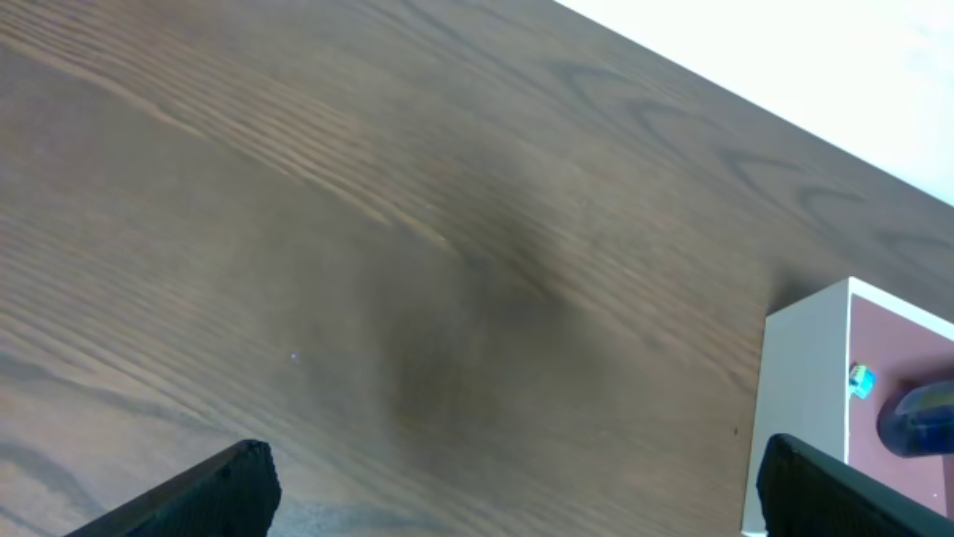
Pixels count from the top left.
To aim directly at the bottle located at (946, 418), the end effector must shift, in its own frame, down.
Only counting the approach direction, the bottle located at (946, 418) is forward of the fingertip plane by 21.8 cm.
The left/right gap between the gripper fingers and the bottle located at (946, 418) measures 32.2 cm right.
